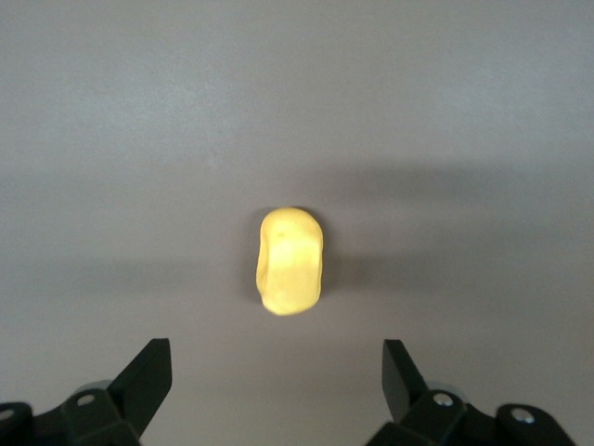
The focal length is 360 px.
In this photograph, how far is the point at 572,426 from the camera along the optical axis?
0.355 meters

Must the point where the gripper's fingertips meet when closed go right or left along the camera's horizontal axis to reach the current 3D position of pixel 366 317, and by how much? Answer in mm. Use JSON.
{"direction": "right", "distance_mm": 72}

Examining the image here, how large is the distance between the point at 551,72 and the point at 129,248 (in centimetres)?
38.5

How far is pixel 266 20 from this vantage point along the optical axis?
28.0cm

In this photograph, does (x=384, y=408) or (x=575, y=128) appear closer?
(x=575, y=128)

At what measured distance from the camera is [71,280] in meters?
0.327

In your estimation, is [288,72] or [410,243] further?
[410,243]

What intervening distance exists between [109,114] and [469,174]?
1.002 ft

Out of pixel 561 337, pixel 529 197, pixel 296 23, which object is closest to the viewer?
pixel 296 23

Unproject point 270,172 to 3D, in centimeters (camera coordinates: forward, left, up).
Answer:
(30.6, 2.5, 4.6)

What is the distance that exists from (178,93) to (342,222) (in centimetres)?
17.3

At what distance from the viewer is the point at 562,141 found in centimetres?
29.9

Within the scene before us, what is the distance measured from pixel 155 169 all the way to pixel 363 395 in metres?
0.286

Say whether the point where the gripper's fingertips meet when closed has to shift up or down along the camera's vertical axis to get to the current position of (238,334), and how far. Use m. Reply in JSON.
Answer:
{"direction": "down", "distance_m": 0.039}

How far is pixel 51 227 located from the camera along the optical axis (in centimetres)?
31.7

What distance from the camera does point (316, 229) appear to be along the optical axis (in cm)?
28.7

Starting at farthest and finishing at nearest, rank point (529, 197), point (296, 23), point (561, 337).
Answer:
point (561, 337) → point (529, 197) → point (296, 23)

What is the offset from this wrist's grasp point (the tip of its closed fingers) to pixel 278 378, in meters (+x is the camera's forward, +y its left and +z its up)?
(0.182, 0.010, -0.084)

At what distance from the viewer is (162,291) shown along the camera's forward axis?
0.329 metres

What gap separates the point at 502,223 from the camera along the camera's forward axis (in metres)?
0.313

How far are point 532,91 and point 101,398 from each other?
1.144ft

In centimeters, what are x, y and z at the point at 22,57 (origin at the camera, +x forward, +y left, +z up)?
(28.7, 22.2, 13.6)

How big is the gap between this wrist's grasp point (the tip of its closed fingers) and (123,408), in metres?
0.068

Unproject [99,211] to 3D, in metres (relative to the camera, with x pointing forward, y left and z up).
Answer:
(0.313, 0.175, 0.014)

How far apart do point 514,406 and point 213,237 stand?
261mm

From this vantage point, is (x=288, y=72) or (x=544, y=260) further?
(x=544, y=260)

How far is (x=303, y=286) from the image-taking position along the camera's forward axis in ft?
0.928
